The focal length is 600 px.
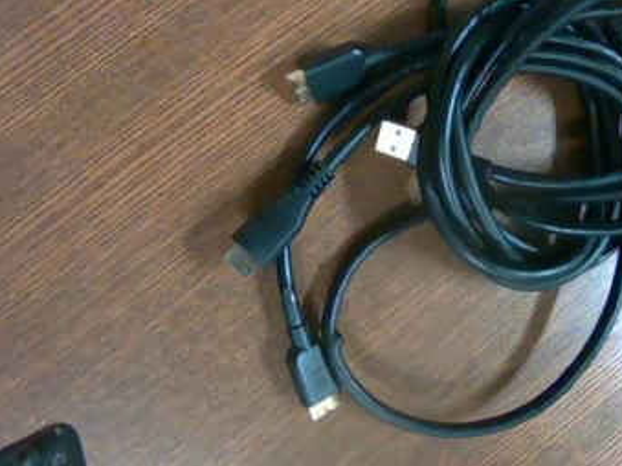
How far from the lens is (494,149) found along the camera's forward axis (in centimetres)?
21.7

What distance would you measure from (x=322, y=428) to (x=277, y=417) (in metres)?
0.02

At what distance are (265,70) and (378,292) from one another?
0.291 ft

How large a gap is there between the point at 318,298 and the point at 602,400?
0.402 feet

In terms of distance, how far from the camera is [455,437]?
0.21 metres

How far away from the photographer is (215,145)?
21.4cm

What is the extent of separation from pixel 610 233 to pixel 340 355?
10.2 cm

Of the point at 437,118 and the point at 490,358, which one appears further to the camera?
the point at 490,358

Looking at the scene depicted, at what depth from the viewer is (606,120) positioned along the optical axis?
0.679ft

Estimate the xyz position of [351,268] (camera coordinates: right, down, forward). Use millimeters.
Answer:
(15, 13, 212)

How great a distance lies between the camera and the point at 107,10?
0.21 meters

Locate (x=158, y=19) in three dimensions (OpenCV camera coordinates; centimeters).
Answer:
(-5.1, -7.2, 21.1)

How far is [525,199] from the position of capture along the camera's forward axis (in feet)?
0.67

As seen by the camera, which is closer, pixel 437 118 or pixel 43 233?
pixel 437 118

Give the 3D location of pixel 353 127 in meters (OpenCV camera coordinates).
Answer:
(0.016, -0.037, 0.214)

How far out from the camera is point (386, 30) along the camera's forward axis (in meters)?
0.21

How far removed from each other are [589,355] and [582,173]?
0.226 ft

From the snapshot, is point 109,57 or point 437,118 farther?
point 109,57

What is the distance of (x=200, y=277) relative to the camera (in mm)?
217

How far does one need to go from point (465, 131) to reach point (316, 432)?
0.12 m

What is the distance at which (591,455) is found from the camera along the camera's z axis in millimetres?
227
